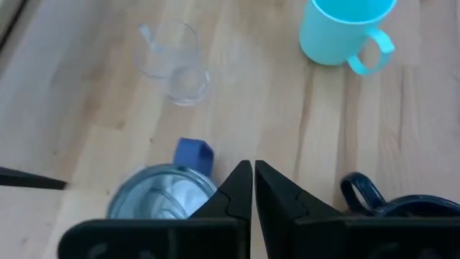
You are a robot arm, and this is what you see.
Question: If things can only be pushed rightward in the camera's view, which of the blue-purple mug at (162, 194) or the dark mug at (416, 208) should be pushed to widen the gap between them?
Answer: the dark mug

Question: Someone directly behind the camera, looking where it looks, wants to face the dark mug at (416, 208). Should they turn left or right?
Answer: right

